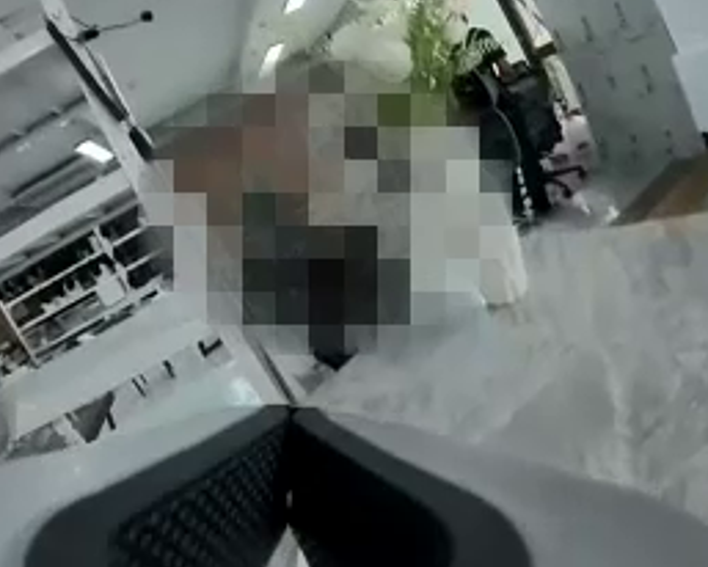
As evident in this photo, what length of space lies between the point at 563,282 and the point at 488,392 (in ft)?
0.549

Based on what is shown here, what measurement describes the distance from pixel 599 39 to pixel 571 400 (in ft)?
10.133

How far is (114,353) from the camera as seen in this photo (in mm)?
1110

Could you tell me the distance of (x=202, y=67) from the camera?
430.8cm

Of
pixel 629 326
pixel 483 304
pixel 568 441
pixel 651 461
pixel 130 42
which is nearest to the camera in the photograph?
pixel 651 461

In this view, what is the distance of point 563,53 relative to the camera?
2.681 m

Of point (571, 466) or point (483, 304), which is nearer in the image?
point (571, 466)

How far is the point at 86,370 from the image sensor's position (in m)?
1.078

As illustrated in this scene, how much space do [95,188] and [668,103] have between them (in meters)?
3.192

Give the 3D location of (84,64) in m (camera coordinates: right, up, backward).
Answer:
(-0.648, 0.515, -0.787)

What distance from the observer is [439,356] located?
458 millimetres

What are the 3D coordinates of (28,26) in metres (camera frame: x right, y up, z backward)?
(-2.050, 1.582, -1.841)

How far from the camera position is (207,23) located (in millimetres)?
3359

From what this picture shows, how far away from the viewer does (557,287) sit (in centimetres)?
45.0

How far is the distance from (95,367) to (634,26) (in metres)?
3.329

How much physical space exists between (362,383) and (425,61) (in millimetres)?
349

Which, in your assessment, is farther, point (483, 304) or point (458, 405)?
point (483, 304)

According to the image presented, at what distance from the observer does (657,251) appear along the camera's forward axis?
0.394 meters

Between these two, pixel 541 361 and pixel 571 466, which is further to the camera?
pixel 541 361

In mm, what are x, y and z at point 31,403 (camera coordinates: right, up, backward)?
(-938, -396, -1033)

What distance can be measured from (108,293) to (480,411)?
4.751 metres

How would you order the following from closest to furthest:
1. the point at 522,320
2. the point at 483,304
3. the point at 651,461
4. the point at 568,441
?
the point at 651,461 → the point at 568,441 → the point at 522,320 → the point at 483,304

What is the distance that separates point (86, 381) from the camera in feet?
3.363
